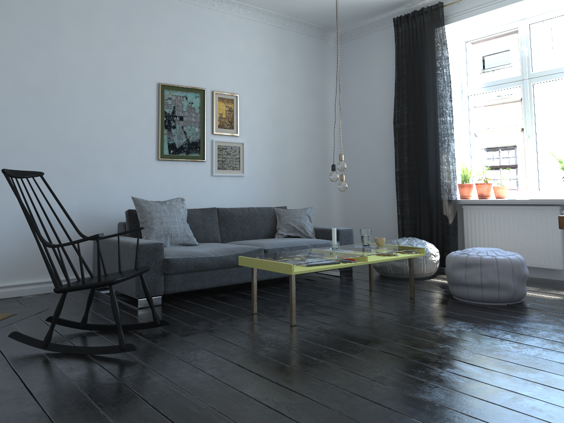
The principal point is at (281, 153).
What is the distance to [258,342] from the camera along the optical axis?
9.00 ft

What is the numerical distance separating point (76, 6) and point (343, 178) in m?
3.04

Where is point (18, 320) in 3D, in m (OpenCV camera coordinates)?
(-1.81, 1.14, 3.32)

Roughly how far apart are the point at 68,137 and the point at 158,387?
3.01 meters

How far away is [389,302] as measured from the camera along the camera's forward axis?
374 cm

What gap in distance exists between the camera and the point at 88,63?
466cm

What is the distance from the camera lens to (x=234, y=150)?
563 cm

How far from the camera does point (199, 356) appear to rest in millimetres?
2530

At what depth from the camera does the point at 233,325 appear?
311cm

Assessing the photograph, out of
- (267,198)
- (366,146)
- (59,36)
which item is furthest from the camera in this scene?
(366,146)

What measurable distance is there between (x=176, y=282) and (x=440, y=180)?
123 inches

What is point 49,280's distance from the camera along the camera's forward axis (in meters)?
4.28

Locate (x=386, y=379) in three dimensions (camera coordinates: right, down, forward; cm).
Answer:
(47, 101, 218)

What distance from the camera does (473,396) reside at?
1985 mm

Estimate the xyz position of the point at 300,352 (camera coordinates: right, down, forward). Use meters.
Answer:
(0.10, 1.05, 2.57)

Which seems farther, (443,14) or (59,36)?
(443,14)

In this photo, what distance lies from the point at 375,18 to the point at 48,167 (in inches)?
167

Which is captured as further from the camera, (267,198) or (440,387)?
(267,198)

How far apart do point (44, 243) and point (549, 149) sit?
481cm

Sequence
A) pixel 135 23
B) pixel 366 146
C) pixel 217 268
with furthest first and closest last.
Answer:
1. pixel 366 146
2. pixel 135 23
3. pixel 217 268

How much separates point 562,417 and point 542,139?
395 centimetres

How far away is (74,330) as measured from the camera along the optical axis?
3056 mm

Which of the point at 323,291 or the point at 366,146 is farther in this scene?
the point at 366,146
